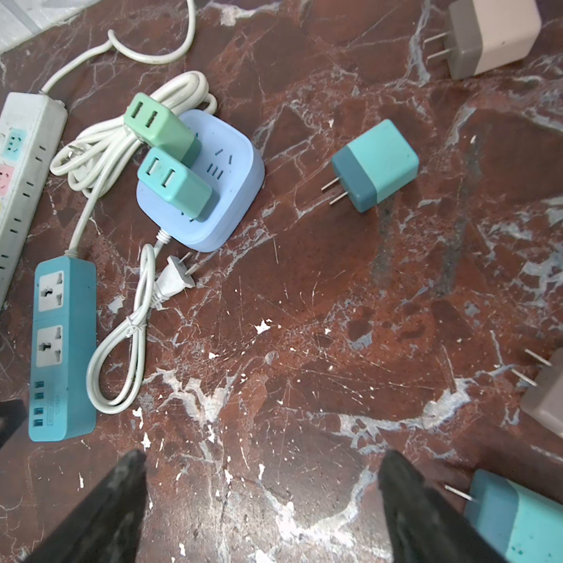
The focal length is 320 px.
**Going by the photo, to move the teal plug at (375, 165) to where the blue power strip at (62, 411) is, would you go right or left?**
left

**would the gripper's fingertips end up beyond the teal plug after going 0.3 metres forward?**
yep

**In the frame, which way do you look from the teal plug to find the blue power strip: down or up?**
down

